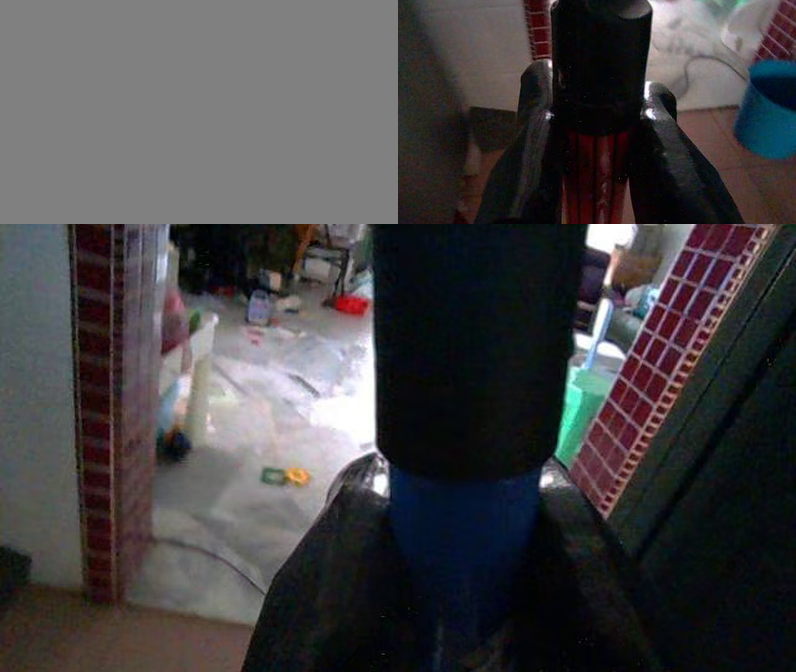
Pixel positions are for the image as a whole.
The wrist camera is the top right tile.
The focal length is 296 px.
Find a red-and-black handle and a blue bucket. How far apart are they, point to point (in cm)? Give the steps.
Red-and-black handle: pixel (594, 193), depth ≈ 8.8 cm
Blue bucket: pixel (774, 108), depth ≈ 85.2 cm
Difference in the image plane ≈ 57.6 cm
Depth difference = 85.2 - 8.8 = 76.4 cm
Distance = √(difference in the image plane² + depth difference²) = √(57.6² + 76.4²) = 95.7 cm
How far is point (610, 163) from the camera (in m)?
0.081
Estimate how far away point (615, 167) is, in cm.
8.2
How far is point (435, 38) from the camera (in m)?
0.885
